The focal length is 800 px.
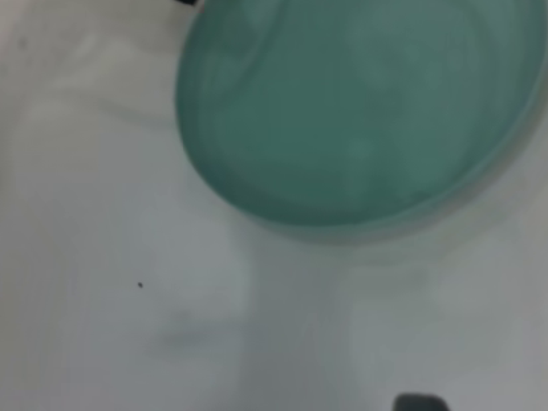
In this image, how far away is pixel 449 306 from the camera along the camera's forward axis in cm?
36.7

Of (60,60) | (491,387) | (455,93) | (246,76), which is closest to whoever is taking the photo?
(491,387)

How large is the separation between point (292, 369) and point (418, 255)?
0.081m

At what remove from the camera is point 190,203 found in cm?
44.8

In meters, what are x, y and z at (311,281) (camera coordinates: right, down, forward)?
(0.018, 0.038, 0.399)

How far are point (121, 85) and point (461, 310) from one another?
0.841 ft

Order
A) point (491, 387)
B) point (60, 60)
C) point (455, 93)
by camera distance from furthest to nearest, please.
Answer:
point (60, 60), point (455, 93), point (491, 387)

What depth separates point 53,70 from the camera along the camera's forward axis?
0.531 meters

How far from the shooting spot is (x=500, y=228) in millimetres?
372

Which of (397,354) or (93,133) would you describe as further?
(93,133)

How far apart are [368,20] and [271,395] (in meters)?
0.204

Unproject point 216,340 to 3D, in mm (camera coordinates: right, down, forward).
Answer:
(-29, 69, 408)

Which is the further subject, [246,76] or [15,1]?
[15,1]

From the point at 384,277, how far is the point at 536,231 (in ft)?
0.235

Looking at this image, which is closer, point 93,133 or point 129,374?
point 129,374

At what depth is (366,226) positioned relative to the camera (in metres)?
0.390

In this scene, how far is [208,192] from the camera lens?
44.6 cm

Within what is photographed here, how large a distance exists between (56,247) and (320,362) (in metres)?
0.184

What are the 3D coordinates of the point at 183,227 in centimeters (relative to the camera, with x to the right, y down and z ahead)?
(-5.0, 1.2, 44.3)

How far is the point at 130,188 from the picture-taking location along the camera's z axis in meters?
0.469

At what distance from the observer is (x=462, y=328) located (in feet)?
1.185

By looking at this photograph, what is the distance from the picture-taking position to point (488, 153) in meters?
0.380

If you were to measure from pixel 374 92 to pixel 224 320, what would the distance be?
0.461ft
